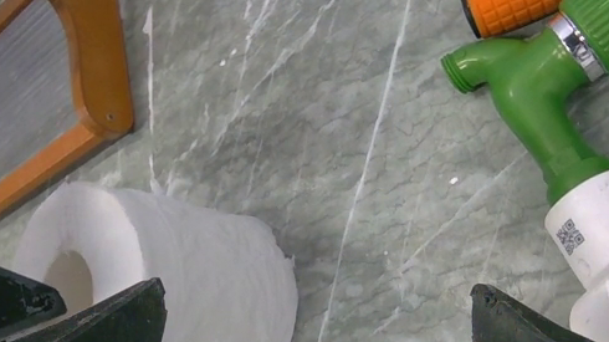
Switching this landscape shot to portrait by rotating it 90 degrees to the left, is the green tap fitting below or above the plain white paper towel roll? Return JSON.
Answer: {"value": "above"}
If the camera had to dodge the green tap fitting, which way should it dodge, right or left? Return JSON.
Answer: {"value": "left"}
If you index the photo as a matrix with rows counted from the top, does the green tap fitting sit in a later row than the plain white paper towel roll? Return JSON.
Answer: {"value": "no"}
To drag a selection box from the center of the plain white paper towel roll to the center of the green tap fitting in top-origin pixel coordinates, would the y displacement be negative or positive? Return JSON.
Answer: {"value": "negative"}
